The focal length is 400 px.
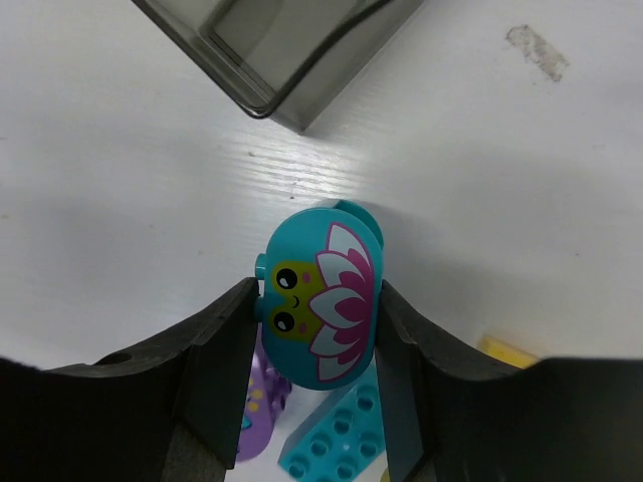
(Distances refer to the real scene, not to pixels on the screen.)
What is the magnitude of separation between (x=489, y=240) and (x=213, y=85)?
148mm

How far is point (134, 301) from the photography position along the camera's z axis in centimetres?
20.4

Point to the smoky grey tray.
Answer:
(342, 70)

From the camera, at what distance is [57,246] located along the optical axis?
20.6 centimetres

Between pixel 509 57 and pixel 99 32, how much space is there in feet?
0.632

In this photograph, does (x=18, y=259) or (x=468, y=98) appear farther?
(x=18, y=259)

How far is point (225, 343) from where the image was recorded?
10.2 cm

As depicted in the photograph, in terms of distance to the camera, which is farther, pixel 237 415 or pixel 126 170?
pixel 126 170

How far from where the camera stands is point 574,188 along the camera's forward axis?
0.566ft

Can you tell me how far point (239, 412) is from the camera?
11.8 cm

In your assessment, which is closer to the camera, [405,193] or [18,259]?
[405,193]

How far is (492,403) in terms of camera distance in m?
0.045

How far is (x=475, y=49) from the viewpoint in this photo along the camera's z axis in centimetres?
17.1

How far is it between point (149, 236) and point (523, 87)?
190 mm

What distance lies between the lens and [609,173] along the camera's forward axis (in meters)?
0.170

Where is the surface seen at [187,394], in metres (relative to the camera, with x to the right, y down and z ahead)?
(-0.028, 0.031, 0.077)

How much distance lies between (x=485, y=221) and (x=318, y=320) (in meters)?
0.095

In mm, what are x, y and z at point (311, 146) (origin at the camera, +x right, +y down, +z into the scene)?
(-9, -43, 184)
